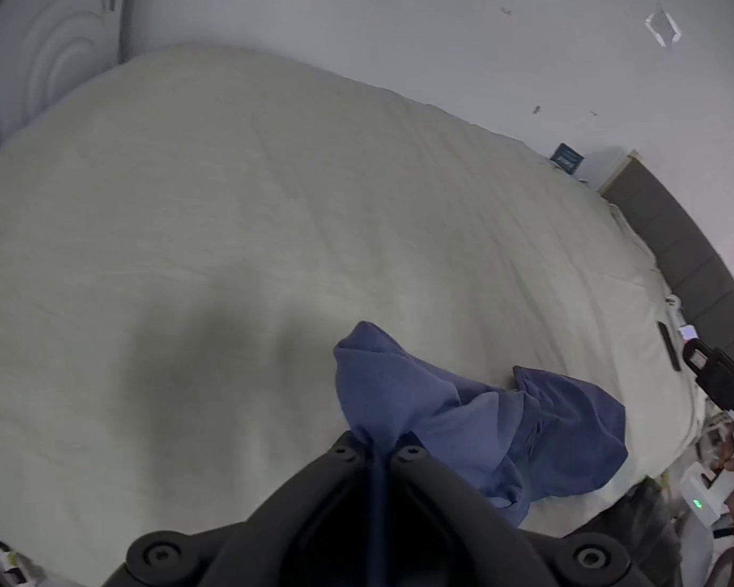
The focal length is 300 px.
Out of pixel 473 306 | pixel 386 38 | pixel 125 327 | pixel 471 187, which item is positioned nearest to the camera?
pixel 125 327

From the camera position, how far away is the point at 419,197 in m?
0.453

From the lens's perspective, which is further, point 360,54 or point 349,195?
point 360,54

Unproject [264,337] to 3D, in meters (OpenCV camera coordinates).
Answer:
(-0.087, 0.037, 0.243)

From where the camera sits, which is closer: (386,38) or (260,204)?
(260,204)

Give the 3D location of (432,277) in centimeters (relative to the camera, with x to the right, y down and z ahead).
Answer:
(7.9, -2.0, 35.9)

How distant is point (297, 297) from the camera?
0.277 meters

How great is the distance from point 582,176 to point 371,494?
1690mm

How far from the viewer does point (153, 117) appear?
1.178 ft

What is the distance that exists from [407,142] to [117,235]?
54.6 centimetres

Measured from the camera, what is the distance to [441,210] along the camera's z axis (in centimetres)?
45.4

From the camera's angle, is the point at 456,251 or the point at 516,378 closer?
the point at 516,378

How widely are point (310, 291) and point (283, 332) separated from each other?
52mm

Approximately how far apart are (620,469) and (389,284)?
1.515 ft

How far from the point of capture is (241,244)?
0.288 metres

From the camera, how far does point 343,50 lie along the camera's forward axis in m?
0.795

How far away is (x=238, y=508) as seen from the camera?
0.531ft

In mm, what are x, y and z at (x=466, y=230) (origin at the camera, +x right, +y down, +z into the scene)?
(155, -99, 450)

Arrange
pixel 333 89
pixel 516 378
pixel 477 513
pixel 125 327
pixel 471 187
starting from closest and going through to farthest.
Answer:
pixel 477 513
pixel 125 327
pixel 516 378
pixel 471 187
pixel 333 89

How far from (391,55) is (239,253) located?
95.4 centimetres

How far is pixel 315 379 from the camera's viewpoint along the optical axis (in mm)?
239

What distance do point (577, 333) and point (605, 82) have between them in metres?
1.235

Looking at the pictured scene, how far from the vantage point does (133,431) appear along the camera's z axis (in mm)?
162
